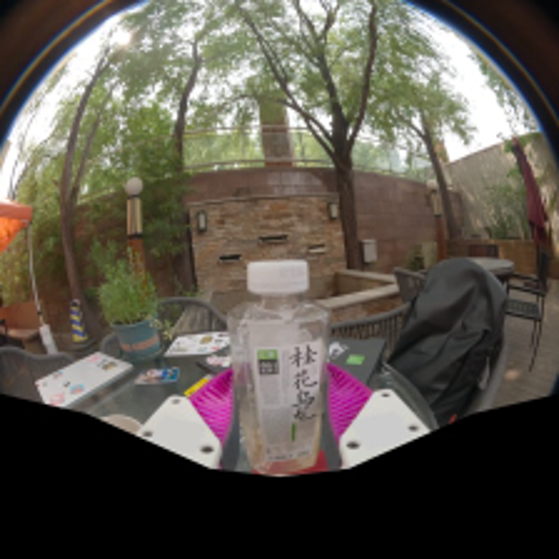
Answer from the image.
A straight line from pixel [288, 245] to the dark outdoor table at [155, 375] would be 10.0 feet long.
From the viewpoint of this photo, the dark outdoor table at [155, 375] is 1.3 feet away.
The depth at pixel [250, 93] is 9.2 feet.
In this image, the depth of pixel [218, 143] is roughly 9.8 feet.
Relative to the camera, pixel [250, 188] sits at a depth of 10.5 feet.
The photo places pixel [233, 225] at a depth of 10.2 feet.
